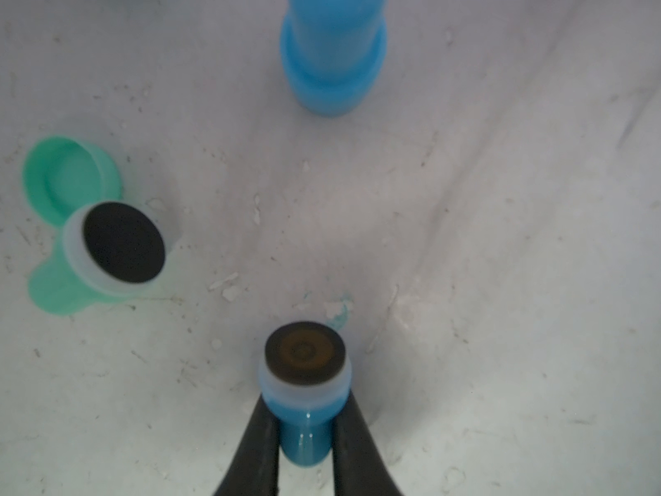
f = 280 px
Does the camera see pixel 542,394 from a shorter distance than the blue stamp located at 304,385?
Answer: no
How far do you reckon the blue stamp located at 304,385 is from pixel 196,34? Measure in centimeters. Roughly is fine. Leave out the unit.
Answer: 10
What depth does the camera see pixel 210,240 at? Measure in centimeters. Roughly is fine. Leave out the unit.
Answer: 9
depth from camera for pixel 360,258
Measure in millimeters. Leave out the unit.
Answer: 92
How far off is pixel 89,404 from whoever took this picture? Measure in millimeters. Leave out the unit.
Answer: 97
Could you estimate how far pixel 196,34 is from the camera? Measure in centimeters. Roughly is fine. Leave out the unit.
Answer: 8
